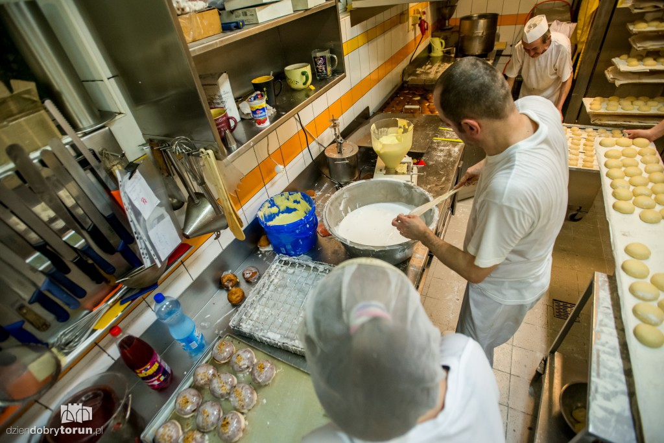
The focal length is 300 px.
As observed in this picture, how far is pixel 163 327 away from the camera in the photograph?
1.17 metres

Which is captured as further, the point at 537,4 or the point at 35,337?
the point at 537,4

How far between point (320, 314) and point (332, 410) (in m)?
0.18

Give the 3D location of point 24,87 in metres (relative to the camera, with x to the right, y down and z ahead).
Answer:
(-0.83, -0.36, 0.81)

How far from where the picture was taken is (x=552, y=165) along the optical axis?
1.00m

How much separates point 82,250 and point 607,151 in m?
3.12

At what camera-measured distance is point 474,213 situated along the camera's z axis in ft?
3.90

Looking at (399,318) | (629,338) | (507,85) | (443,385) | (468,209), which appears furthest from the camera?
(468,209)

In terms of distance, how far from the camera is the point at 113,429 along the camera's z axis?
2.99ft

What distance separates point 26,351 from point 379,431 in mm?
983

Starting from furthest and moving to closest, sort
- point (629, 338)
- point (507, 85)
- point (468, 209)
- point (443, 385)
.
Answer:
point (468, 209), point (629, 338), point (507, 85), point (443, 385)

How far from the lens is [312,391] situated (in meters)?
1.03

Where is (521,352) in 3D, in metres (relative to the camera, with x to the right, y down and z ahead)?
(1.23, 0.85, 1.94)

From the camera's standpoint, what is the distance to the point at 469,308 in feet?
4.99

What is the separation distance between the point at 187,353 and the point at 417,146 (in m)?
1.81

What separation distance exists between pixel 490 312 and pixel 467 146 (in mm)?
1709

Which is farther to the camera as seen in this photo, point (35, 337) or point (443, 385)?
point (35, 337)

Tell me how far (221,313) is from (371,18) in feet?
7.44

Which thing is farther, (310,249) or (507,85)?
(310,249)

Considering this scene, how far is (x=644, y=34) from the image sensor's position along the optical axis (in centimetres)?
241

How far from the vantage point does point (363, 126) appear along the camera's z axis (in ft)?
7.61

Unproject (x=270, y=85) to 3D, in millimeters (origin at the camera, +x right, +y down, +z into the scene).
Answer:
(-262, -575, 1267)

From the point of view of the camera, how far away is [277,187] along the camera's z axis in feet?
5.50
